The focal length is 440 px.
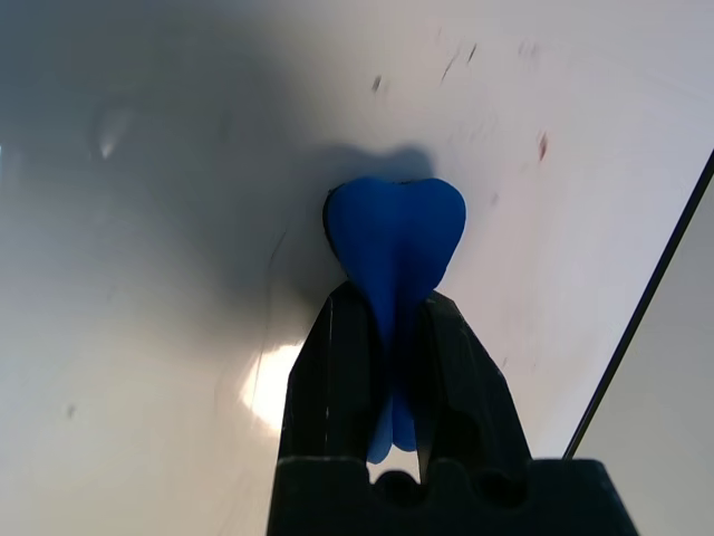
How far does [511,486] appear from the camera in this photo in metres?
0.065

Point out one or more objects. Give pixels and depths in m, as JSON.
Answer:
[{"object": "blue eraser", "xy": [395, 229], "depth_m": 0.107}]

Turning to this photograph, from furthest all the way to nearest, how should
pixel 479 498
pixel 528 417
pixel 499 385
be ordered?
pixel 528 417 > pixel 499 385 > pixel 479 498

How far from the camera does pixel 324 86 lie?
0.346 feet

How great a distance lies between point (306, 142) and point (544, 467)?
3.35 inches

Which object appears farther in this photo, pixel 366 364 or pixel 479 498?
pixel 366 364

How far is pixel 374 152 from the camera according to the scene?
4.51 inches

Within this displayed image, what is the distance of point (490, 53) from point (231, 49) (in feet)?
0.213

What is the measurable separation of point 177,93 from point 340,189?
4.4 centimetres

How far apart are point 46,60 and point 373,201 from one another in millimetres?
75

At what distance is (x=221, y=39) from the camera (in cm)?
9.7

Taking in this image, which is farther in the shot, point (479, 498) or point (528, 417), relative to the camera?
point (528, 417)

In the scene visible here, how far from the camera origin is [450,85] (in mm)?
113

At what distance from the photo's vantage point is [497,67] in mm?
114

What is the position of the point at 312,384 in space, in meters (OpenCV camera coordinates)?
(-0.007, 0.023, 0.086)

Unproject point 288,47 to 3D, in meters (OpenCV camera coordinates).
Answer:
(-0.014, -0.051, 0.101)

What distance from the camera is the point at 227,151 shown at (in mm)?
105

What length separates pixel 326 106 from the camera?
10.7cm
